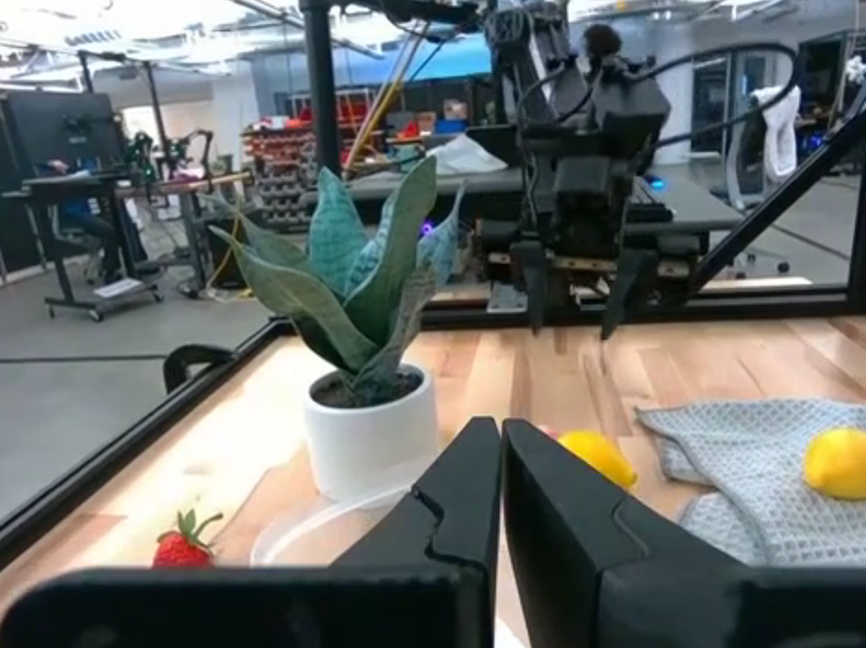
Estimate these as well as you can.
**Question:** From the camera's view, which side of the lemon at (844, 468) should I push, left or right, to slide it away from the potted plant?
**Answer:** left

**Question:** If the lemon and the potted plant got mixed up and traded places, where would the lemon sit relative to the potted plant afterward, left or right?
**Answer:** left

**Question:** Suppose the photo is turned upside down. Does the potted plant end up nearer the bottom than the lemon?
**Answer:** yes

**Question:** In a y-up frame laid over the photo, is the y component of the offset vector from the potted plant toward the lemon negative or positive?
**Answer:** negative

